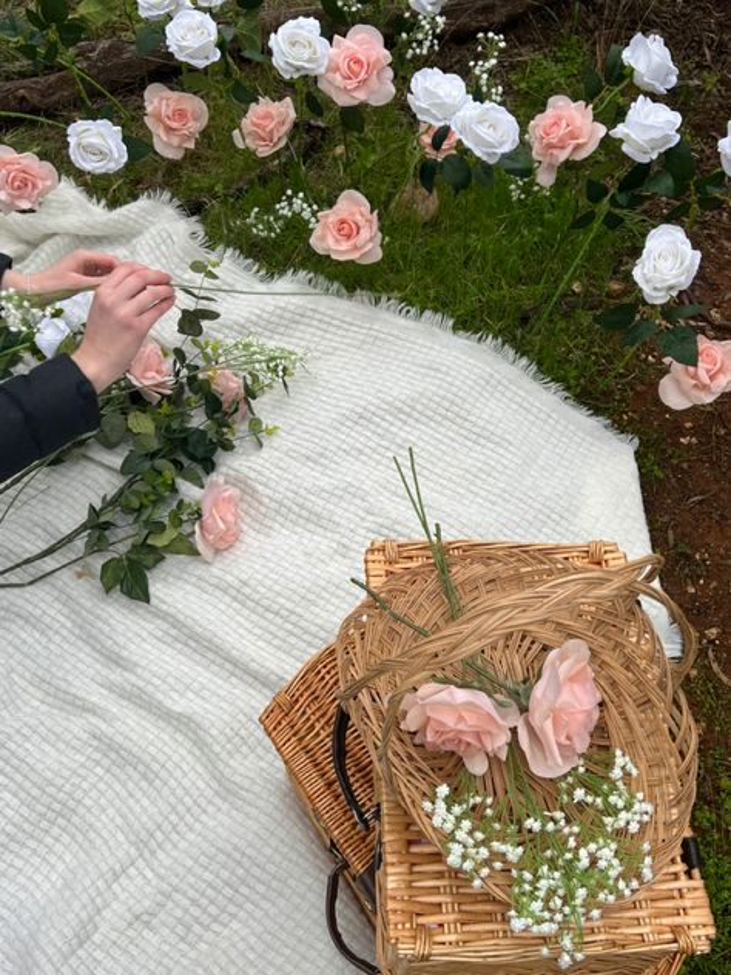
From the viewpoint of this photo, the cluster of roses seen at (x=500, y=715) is 1345 mm away.
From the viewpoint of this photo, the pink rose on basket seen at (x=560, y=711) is 1324 mm away.
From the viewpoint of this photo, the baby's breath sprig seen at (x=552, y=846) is 1323 mm away.
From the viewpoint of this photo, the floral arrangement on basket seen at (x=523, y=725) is 1345 mm away.
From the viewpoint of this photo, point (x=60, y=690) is 1841 mm away.
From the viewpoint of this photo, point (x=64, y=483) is 2002 mm away.
